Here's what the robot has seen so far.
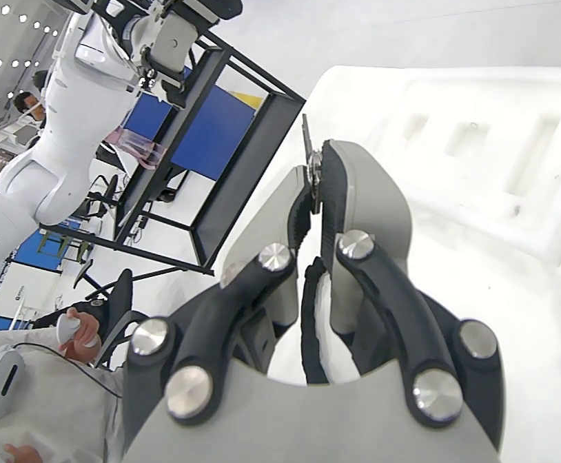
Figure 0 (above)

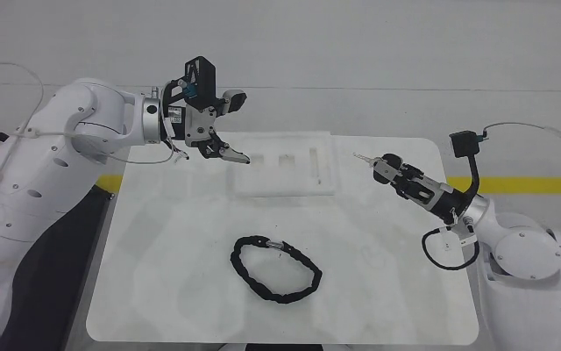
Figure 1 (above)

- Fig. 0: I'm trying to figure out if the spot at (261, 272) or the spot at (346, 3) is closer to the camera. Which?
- The spot at (261, 272)
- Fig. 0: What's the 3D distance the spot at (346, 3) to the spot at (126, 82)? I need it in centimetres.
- 215.2 cm
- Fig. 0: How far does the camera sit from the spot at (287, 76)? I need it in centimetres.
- 231.1 cm
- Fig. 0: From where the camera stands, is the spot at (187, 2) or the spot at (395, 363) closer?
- The spot at (395, 363)
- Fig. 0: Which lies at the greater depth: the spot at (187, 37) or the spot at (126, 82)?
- The spot at (126, 82)
